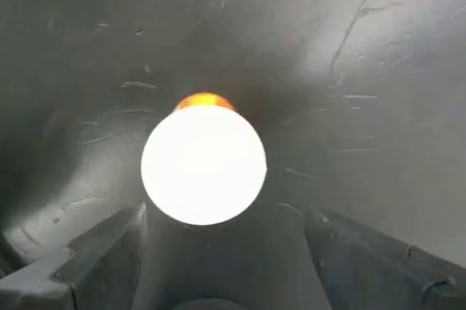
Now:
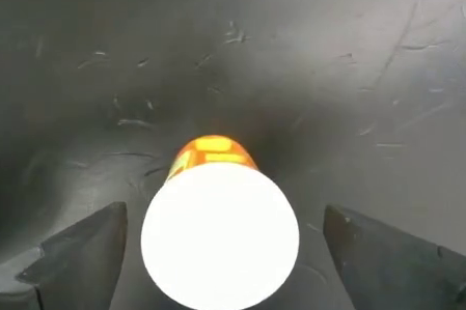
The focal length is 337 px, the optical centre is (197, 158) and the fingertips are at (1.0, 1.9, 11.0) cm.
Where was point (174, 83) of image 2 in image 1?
[169, 48]
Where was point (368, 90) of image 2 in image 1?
[336, 48]
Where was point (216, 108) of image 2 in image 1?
[206, 69]
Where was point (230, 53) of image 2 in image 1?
[216, 19]
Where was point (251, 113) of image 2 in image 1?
[236, 72]
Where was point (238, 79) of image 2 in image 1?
[223, 42]
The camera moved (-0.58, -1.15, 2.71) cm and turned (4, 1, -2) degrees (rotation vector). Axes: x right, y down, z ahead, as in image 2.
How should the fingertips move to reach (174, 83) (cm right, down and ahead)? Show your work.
Same point in image 1: (169, 48)
Lens distortion: small
Corrected for the turn = (169, 48) rotated by (-4, -1, 2) degrees = (167, 72)
Shift in y = 72 - 83 = -11 px
Pixels from centre = 72 - 158 = -86 px
Depth = (focal length * move down - pixels from centre * move ahead) / shift = (337 * (-1.15) - (-86) * 2.71) / (-11) = (-387.55 - (-233.06)) / (-11) = -154.49 / (-11) = 14.0 cm
Right of the camera = (x - centre x) * depth / focal length = (174 - 197) * 14.0 / 337 = -1.0 cm
Down from the camera = (y - centre y) * depth / focal length = (83 - 158) * 14.0 / 337 = -3.1 cm
Offset = (right, down, depth) - fingertips = (-1.0, -3.1, 14.0) - (1.0, 1.9, 11.0) = (-2.0, -5.0, 3.0) cm
Would closing now pinch that exact spot? no
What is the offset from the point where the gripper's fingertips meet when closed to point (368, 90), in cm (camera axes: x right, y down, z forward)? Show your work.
Same point in image 1: (336, 48)
Lens distortion: small
Corrected for the turn = (336, 48) rotated by (-4, -1, 2) degrees = (330, 79)
Shift in x = 330 - 368 = -38 px
Pixels from centre = 330 - 197 = 133 px
Depth = (focal length * move right - pixels from centre * move ahead) / shift = (337 * (-0.58) - 133 * 2.71) / (-38) = (-195.46 - 360.43) / (-38) = -555.89 / (-38) = 14.6 cm
Right of the camera = (x - centre x) * depth / focal length = (368 - 197) * 14.6 / 337 = 7.4 cm
Down from the camera = (y - centre y) * depth / focal length = (90 - 158) * 14.6 / 337 = -2.9 cm
Offset = (right, down, depth) - fingertips = (7.4, -2.9, 14.6) - (1.0, 1.9, 11.0) = (6.4, -4.8, 3.6) cm
Would closing now pinch that exact spot? no
